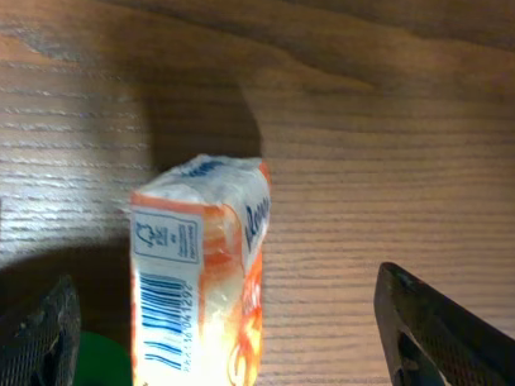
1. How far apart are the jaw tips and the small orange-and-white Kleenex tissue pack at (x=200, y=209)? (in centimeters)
The gap between the jaw tips and the small orange-and-white Kleenex tissue pack at (x=200, y=209) is about 2.4cm.
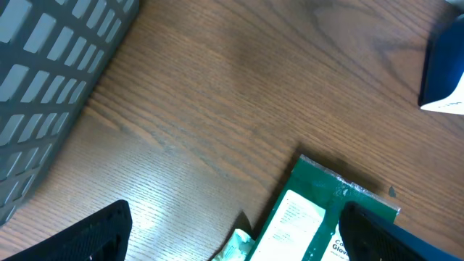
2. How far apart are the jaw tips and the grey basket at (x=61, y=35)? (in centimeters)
The gap between the jaw tips and the grey basket at (x=61, y=35) is about 17.4cm.
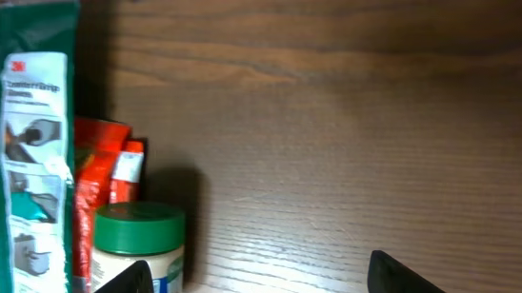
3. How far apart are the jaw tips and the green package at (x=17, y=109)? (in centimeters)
The gap between the jaw tips and the green package at (x=17, y=109) is about 25.0cm.
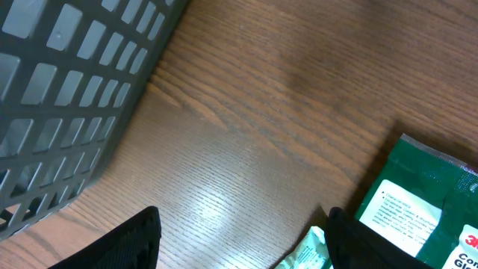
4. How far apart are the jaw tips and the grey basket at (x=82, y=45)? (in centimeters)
The gap between the jaw tips and the grey basket at (x=82, y=45) is about 14.9cm.
